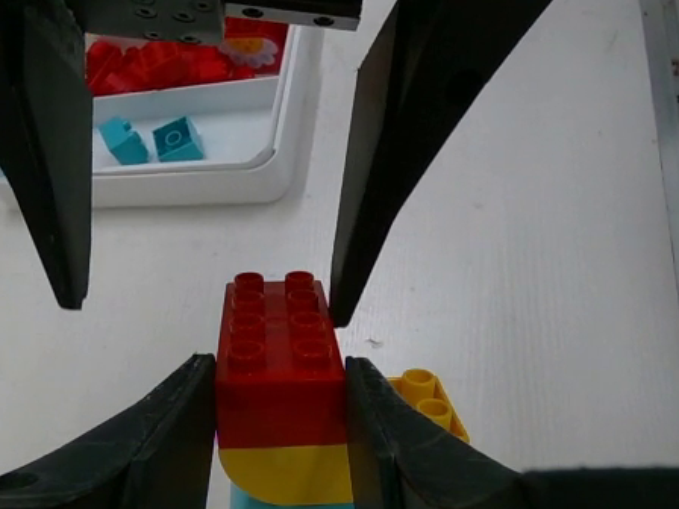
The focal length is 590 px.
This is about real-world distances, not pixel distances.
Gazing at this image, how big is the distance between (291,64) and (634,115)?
0.805 feet

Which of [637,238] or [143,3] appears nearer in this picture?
[143,3]

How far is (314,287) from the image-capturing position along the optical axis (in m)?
0.188

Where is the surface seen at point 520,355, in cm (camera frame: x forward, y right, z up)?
(36.6, 11.0, -6.2)

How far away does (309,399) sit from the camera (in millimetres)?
138

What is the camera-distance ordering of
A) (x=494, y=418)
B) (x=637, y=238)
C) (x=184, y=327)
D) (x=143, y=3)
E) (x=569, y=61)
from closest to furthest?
(x=143, y=3) < (x=494, y=418) < (x=637, y=238) < (x=184, y=327) < (x=569, y=61)

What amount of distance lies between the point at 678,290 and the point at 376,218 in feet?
0.965

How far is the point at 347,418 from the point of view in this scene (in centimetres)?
13.0

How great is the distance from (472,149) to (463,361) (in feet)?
0.522

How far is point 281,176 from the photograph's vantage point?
1.440 feet

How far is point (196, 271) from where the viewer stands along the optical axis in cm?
44.1

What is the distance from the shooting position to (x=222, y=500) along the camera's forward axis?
359 mm

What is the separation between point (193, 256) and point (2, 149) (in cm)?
32.8

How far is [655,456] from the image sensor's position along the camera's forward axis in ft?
1.071

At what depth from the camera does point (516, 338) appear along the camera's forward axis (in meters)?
0.371

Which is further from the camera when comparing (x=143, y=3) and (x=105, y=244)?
(x=105, y=244)

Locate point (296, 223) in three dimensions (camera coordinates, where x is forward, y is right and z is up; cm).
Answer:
(44.3, -3.3, 2.3)

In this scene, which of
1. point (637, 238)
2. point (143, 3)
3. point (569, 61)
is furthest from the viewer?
point (569, 61)

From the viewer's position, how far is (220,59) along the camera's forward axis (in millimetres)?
491

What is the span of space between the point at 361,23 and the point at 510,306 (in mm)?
281

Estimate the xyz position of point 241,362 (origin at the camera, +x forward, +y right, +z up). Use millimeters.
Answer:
(138, -23, -26)

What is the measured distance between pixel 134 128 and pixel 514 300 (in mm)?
343

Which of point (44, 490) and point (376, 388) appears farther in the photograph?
point (376, 388)
